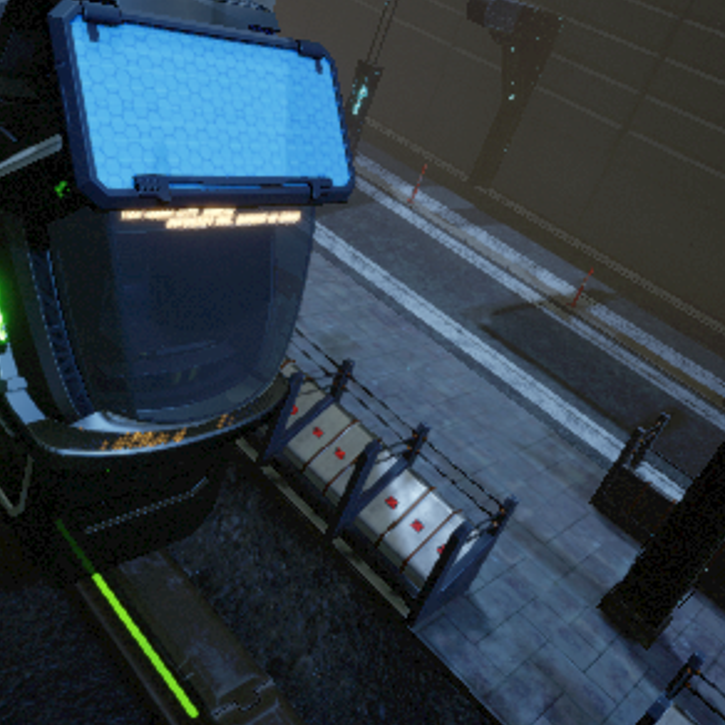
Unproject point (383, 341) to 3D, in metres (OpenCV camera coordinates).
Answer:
(0.33, -0.38, 12.70)

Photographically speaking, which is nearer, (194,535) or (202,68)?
(202,68)

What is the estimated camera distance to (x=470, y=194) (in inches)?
854

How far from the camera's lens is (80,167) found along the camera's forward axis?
4.83m

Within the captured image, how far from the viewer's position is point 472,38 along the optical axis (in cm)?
2245

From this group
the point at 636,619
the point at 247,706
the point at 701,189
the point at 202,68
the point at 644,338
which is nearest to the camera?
the point at 202,68

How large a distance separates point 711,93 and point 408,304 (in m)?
10.2

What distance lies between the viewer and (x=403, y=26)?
78.4 ft

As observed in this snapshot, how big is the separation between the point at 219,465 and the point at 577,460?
5.93 m

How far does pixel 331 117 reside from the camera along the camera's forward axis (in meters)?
6.58

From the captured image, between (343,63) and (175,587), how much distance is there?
21.9m

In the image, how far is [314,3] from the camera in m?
26.0

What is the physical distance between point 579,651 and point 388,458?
279 centimetres

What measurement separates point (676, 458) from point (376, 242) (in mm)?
7019

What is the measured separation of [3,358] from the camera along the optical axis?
5.81 m

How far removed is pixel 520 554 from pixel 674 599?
1.69 m

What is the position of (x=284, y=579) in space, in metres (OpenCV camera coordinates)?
(-0.84, 2.27, 8.56)

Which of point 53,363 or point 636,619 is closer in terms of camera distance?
point 53,363

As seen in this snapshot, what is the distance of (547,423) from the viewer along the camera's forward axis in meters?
12.3

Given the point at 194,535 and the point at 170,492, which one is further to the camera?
the point at 194,535

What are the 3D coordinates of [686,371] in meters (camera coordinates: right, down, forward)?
(6.49, 0.12, 16.23)

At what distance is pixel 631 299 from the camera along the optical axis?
61.8 feet

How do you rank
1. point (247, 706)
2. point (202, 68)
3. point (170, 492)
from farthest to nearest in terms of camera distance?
point (170, 492), point (247, 706), point (202, 68)
